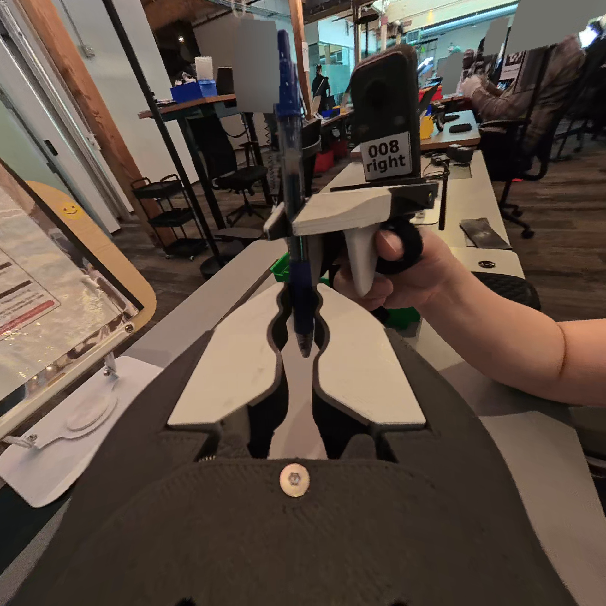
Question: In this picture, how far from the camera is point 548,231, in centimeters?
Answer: It's 190.1 cm away.

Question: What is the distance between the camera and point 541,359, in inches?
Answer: It's roughly 11.5 in from the lens.

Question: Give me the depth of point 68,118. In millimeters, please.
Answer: It's roughly 3346 mm from the lens.

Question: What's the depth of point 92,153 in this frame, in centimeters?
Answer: Roughly 362.8 cm.

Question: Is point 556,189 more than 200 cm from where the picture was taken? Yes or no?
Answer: yes

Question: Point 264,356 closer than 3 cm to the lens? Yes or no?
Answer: no

